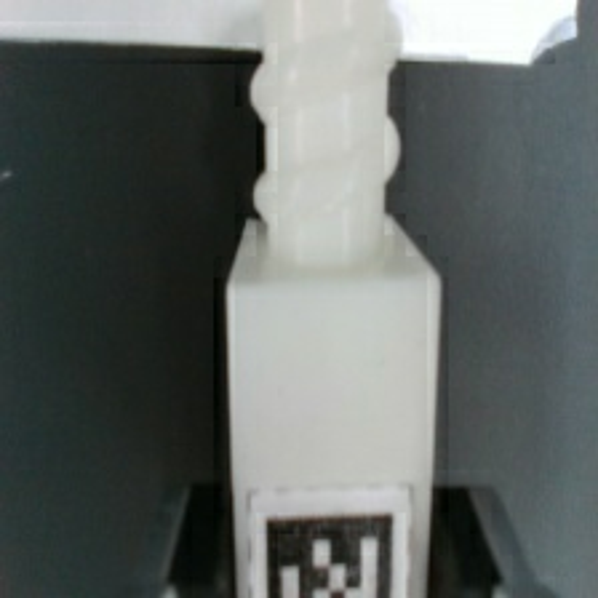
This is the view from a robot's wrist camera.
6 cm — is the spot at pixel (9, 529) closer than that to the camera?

No

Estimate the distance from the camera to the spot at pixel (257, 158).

~8.5 cm

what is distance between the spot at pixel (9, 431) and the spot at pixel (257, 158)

~6.4 cm

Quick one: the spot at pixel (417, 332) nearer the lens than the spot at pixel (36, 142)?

Yes

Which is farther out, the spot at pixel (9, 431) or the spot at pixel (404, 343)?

The spot at pixel (9, 431)

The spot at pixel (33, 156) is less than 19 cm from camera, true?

Yes

